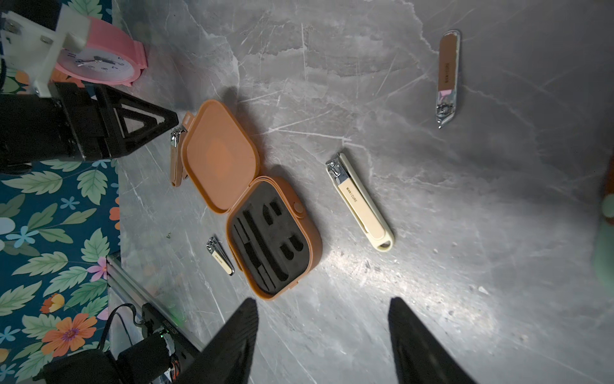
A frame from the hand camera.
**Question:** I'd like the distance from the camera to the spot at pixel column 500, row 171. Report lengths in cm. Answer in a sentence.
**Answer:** Along the camera's viewing axis, the spot at pixel column 500, row 171 is 14.1 centimetres out.

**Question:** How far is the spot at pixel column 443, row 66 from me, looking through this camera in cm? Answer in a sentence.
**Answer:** The distance from the camera to the spot at pixel column 443, row 66 is 14.8 centimetres.

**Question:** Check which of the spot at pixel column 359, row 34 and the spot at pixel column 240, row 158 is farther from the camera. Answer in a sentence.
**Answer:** Looking at the spot at pixel column 359, row 34 and the spot at pixel column 240, row 158, the one further back is the spot at pixel column 240, row 158.

